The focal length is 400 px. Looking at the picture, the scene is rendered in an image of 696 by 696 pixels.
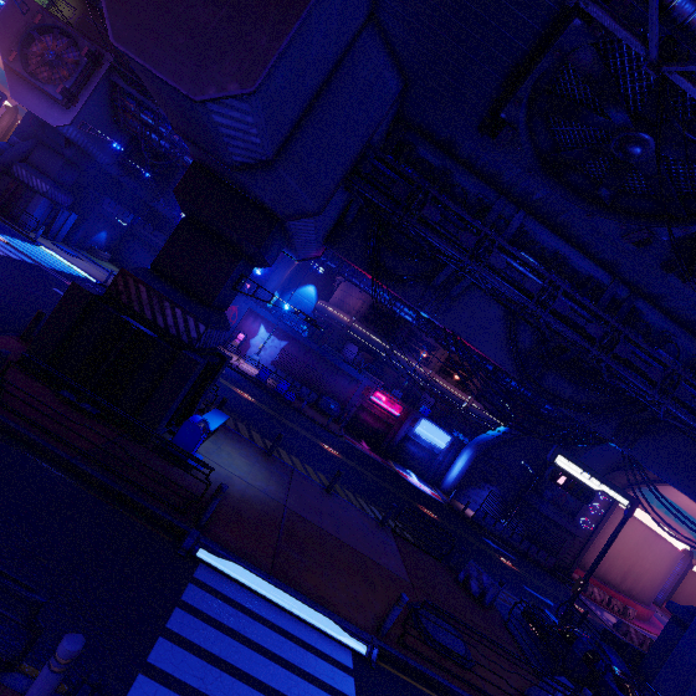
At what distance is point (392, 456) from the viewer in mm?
36953

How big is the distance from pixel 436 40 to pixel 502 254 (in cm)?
590

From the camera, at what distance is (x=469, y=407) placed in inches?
1644

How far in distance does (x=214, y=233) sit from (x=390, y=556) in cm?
1245

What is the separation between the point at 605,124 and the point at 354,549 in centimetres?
1300

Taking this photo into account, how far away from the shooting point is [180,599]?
275 inches

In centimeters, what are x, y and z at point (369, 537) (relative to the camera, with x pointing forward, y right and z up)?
(1452, 81, -706)

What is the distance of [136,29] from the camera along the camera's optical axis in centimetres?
720

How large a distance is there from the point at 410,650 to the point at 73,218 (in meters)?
37.9

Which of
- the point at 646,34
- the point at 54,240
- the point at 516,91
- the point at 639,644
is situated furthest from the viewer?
the point at 54,240

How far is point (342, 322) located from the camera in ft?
135

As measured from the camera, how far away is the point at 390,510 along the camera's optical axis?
16.4 m

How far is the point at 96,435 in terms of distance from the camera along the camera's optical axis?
32.4 ft

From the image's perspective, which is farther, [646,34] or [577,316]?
[577,316]

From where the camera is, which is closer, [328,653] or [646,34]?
[646,34]

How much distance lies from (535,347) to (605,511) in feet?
83.5

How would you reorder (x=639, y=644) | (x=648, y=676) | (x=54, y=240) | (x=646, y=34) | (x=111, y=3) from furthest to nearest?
1. (x=54, y=240)
2. (x=639, y=644)
3. (x=648, y=676)
4. (x=111, y=3)
5. (x=646, y=34)

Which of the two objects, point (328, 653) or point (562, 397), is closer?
point (328, 653)

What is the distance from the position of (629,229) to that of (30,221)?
36.1m

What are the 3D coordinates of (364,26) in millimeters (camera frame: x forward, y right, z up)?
(10310, 426, 8084)

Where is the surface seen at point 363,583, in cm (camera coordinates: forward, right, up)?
(1105, 44, -669)

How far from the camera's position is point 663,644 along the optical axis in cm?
1918

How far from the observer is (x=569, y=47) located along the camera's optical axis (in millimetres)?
6856
